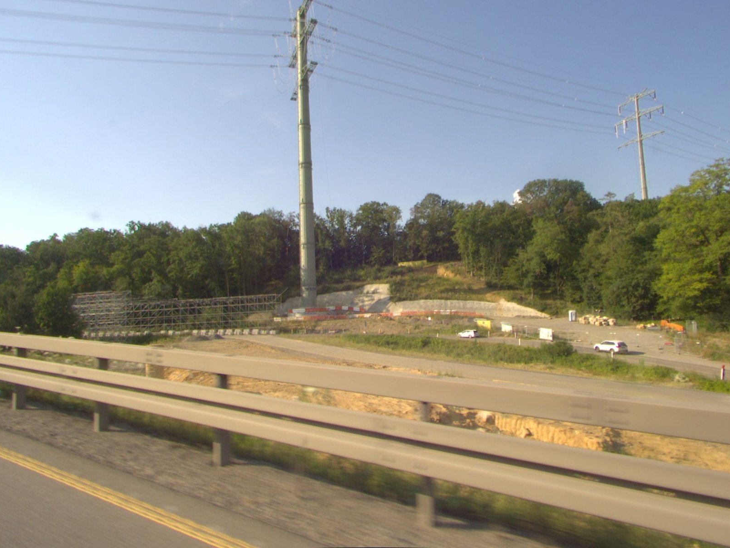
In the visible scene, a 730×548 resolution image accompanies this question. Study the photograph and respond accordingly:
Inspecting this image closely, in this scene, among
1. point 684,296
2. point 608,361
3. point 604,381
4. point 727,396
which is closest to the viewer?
point 727,396

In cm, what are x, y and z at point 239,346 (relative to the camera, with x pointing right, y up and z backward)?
(-2080, -1152, -7424)

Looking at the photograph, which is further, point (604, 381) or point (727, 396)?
point (604, 381)

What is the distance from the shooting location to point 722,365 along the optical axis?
4858 centimetres

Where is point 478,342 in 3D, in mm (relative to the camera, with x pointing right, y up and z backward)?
(19799, -11548, -77723)

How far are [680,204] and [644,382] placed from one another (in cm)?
3504

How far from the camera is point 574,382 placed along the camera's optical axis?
41.2m

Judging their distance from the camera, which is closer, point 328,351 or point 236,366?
point 236,366

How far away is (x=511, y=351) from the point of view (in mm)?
66382

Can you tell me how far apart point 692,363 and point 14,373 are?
6224cm

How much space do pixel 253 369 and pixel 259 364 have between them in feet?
9.02

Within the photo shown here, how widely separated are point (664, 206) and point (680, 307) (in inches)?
688

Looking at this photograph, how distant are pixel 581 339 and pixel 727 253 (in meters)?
26.3

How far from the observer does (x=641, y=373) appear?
4549 centimetres

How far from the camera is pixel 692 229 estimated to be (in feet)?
206

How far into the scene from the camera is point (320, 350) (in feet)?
228

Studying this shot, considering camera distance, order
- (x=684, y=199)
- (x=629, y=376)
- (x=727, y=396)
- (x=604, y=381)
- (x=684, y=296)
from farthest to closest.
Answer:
(x=684, y=296)
(x=684, y=199)
(x=629, y=376)
(x=604, y=381)
(x=727, y=396)

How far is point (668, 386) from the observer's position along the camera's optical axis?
40.9 metres

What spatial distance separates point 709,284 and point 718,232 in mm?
7865

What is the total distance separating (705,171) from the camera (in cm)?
6875

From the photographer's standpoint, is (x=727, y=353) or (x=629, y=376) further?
(x=727, y=353)

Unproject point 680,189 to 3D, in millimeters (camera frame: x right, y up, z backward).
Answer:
(46604, 12048, -65923)

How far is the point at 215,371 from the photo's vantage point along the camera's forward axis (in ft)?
149
